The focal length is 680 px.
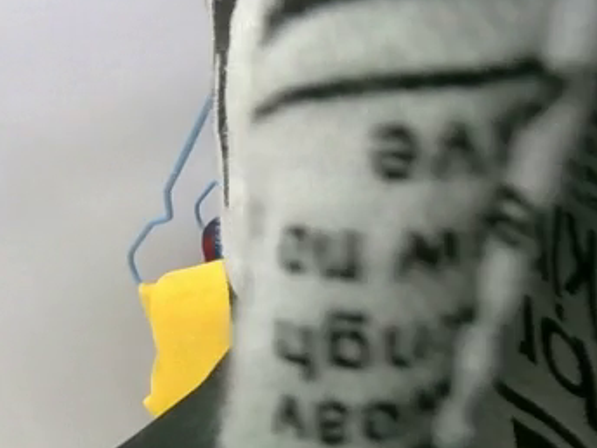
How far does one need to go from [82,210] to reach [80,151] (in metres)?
0.043

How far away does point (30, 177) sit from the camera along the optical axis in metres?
0.489

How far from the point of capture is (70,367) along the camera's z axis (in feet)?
1.696

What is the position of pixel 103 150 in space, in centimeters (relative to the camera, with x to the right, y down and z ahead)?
(-14.5, -5.4, 50.6)

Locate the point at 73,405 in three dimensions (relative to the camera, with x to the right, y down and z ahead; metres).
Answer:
(-0.176, 0.142, 0.521)

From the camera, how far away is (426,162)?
50mm

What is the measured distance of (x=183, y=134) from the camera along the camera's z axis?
0.527 metres

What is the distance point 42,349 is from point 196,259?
0.445 ft

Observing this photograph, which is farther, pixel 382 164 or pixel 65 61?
pixel 65 61

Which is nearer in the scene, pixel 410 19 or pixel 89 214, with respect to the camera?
pixel 410 19

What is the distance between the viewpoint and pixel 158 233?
0.528m

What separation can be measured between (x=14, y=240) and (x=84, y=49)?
14.7 centimetres

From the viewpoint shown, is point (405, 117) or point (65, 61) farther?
point (65, 61)

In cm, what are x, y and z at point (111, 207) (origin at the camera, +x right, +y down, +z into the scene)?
(-14.1, -1.2, 51.3)

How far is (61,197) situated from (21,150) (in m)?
0.043

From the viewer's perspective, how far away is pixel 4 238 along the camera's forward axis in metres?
0.487

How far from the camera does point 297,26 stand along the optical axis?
51 millimetres

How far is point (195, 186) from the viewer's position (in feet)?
1.753

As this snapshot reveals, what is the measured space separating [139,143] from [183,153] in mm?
34

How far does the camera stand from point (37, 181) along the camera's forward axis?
491 mm
